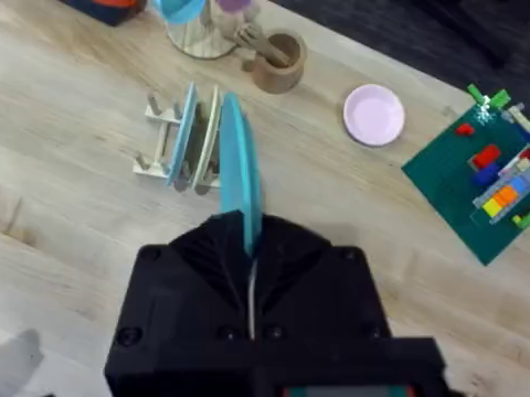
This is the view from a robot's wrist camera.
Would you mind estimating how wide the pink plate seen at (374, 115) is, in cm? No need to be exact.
I'd put it at 8 cm.

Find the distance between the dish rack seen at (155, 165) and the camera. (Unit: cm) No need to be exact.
I'd estimate 47 cm.

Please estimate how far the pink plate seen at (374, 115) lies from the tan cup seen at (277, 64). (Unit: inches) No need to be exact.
6 in

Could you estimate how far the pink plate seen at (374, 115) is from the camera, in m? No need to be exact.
Around 0.51 m.

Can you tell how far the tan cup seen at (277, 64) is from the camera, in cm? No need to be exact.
It's 48 cm away.

